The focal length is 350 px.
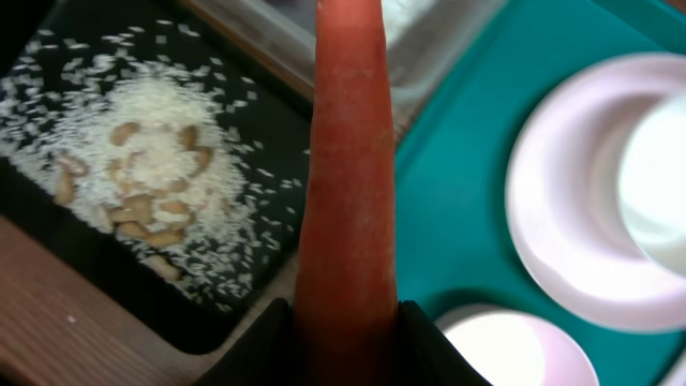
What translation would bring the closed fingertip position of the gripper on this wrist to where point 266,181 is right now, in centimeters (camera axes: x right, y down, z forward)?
(-5.7, -4.3, 16.6)

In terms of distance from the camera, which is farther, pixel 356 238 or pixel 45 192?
pixel 45 192

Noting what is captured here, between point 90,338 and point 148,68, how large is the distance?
0.726ft

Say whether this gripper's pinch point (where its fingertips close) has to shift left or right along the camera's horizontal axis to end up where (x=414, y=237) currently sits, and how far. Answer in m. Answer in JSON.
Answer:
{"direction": "right", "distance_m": 0.054}

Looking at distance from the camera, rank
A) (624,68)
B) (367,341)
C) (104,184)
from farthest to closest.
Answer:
(104,184) → (624,68) → (367,341)

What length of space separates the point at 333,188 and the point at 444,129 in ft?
0.64

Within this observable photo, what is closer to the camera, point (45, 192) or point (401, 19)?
point (401, 19)

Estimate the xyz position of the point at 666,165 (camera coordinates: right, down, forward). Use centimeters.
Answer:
(23.0, -2.0, 24.5)

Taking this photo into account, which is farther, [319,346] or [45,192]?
[45,192]

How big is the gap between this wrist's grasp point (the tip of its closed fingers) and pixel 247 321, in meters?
0.20

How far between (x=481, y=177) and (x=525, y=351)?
13.2cm

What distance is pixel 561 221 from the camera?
0.25 meters

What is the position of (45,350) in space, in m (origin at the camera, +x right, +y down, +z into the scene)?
(-0.245, 0.128, 0.283)

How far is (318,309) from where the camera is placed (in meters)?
0.08

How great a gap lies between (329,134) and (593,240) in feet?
0.83

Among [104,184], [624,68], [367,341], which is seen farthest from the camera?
[104,184]

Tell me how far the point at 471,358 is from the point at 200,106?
0.909ft

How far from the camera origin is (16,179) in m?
0.27

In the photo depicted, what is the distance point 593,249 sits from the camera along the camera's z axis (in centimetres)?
25.1

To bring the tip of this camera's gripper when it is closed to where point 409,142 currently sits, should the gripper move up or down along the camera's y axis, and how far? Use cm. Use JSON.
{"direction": "up", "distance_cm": 7.0}

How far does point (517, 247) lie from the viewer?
0.790 ft

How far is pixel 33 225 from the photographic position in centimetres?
27.2

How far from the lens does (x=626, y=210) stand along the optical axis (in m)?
0.25

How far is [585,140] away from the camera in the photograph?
0.808 feet

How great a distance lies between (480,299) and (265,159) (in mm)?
193

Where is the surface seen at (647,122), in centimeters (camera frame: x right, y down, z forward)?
(21.5, -5.0, 24.4)

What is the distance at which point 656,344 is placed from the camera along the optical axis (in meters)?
0.26
